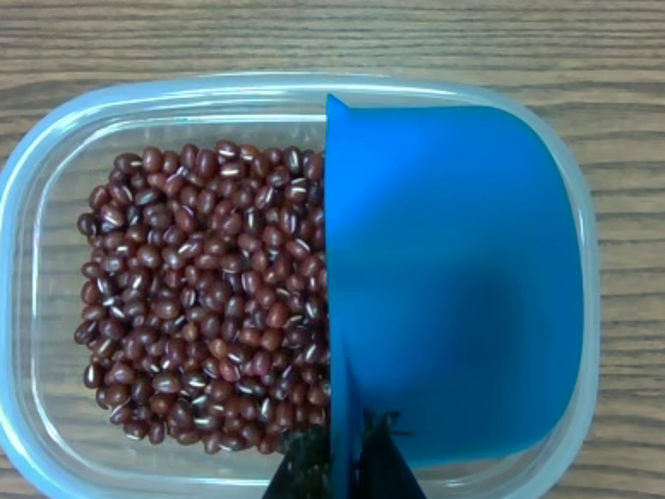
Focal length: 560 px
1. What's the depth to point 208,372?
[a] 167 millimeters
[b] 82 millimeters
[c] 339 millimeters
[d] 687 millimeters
[a]
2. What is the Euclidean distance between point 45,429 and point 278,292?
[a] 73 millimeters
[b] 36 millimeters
[a]
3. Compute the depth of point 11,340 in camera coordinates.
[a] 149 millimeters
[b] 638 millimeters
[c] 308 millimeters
[a]
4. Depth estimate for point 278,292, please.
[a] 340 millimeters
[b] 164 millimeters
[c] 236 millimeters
[b]
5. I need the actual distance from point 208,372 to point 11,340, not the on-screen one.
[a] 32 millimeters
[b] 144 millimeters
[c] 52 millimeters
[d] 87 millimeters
[c]
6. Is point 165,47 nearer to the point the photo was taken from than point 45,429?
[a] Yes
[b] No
[b]
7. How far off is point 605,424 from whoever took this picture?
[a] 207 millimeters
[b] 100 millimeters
[a]
